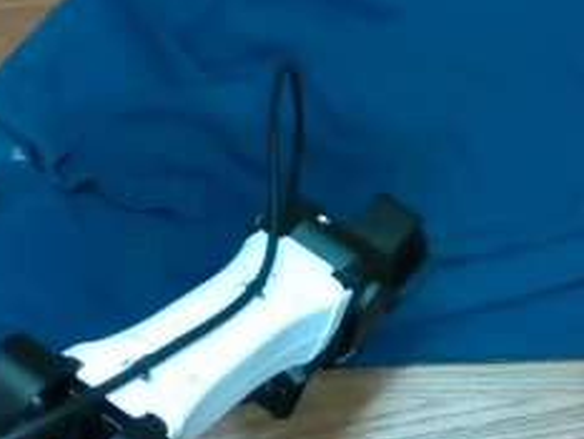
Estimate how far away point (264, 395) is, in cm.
78.8
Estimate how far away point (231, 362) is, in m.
0.53
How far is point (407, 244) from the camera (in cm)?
74.2
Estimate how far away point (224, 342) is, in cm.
53.1
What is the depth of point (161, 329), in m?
0.52
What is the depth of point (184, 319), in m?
0.53
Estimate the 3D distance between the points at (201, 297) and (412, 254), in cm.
22.5
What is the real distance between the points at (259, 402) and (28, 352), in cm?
32.8
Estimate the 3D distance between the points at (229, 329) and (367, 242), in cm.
13.4
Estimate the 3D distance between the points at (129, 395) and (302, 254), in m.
0.16
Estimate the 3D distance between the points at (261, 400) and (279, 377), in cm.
5.4
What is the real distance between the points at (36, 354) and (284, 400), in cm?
34.0
